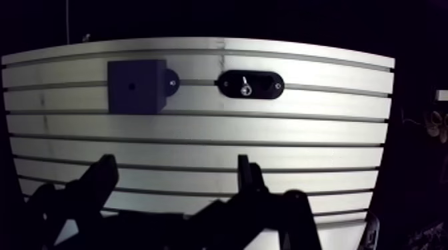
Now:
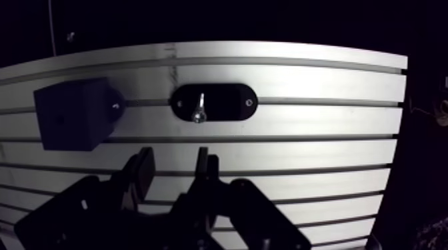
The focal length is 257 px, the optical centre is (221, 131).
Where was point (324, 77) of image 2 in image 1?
[332, 71]
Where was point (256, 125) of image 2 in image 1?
[281, 104]
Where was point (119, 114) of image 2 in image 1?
[174, 90]
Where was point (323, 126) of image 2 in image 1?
[330, 108]
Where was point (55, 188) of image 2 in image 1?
[94, 157]
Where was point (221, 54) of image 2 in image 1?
[258, 49]
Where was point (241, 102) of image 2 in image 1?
[272, 85]
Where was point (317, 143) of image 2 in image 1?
[326, 122]
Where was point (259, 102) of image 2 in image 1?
[285, 86]
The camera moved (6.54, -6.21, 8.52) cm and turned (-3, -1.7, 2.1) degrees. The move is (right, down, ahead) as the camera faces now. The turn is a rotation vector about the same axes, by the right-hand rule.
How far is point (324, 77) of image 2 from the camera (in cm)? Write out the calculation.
Same point in image 1: (332, 71)
Lens distortion: too large to triangulate
Depth ≈ 30.2 cm
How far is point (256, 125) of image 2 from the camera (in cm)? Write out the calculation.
Same point in image 1: (281, 104)
Lens distortion: small
Corrected for the turn = (281, 104) rotated by (3, 1.7, -2.1) degrees = (288, 88)
Parallax in y = 88 - 125 = -37 px
Pixels from centre = 88 - 131 = -43 px
Depth = (focal length × move down - pixels from centre × move ahead) / parallax = (257 × (-6.21) - (-43) × 8.52) / (-37) = (-1595.97 - (-366.36)) / (-37) = -1229.61 / (-37) = 33.2 cm
